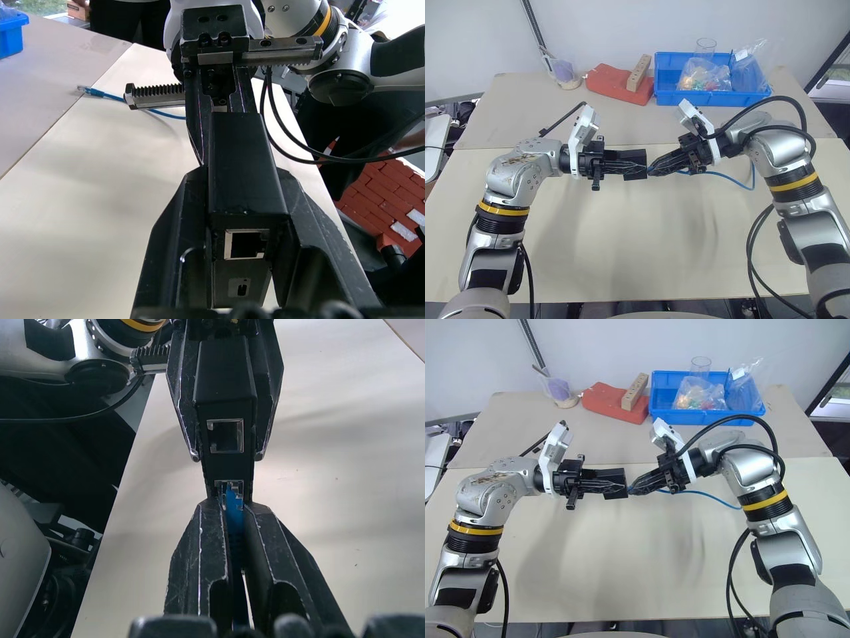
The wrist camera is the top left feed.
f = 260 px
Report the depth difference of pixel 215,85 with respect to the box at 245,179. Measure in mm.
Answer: 67 millimeters.
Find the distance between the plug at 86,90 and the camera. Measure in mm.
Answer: 406 millimeters.
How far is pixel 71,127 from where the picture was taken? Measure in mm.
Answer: 337 millimeters.
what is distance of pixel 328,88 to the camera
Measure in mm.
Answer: 280 millimeters.
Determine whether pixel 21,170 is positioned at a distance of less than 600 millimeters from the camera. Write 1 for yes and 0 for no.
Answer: 1
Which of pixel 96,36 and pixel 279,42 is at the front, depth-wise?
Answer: Pixel 279,42.
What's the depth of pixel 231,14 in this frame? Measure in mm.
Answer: 131 millimeters.
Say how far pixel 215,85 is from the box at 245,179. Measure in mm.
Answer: 80 millimeters.
